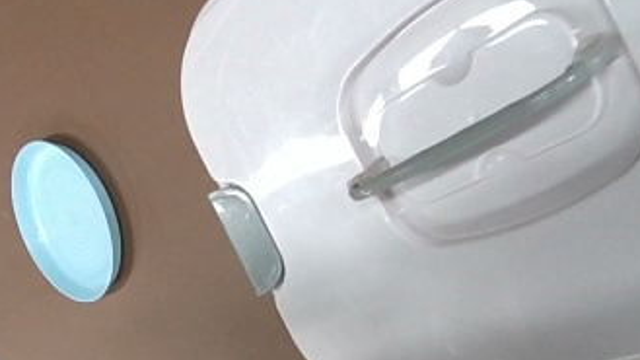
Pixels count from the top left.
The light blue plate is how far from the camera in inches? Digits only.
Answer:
32.7
